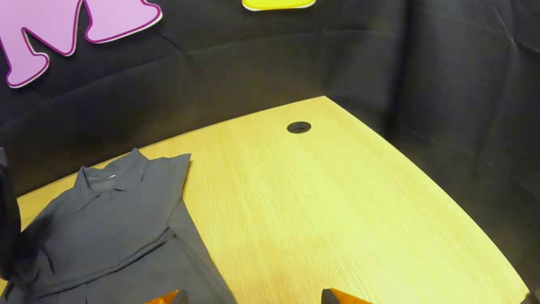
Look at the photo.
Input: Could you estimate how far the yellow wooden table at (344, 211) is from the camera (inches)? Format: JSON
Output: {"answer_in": 13.8}
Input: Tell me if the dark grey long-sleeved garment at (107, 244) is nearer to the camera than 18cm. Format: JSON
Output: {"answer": false}
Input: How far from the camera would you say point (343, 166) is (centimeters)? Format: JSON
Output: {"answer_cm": 43.8}
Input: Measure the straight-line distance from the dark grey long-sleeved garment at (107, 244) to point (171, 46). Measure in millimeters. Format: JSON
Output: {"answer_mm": 431}
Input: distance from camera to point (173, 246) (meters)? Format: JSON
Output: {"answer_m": 0.331}
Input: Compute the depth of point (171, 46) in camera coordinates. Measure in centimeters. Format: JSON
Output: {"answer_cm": 45.4}
